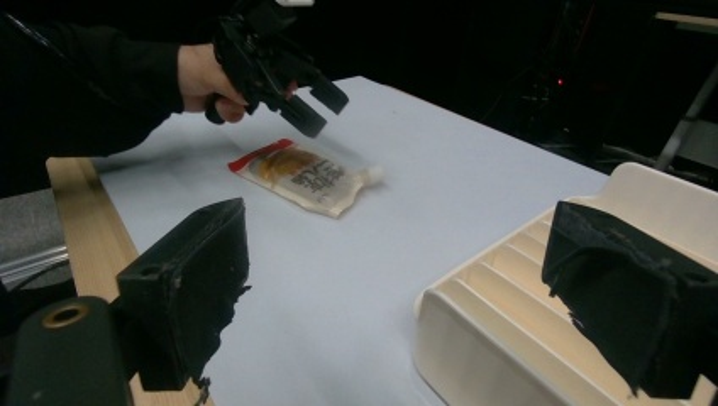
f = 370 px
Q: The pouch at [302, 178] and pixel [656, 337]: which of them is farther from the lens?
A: pouch at [302, 178]
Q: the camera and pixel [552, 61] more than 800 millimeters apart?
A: Yes
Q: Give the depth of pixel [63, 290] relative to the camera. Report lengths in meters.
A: 0.37
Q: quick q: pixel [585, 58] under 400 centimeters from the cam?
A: Yes
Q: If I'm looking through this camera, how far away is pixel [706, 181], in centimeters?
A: 149
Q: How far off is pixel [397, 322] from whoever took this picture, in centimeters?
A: 27
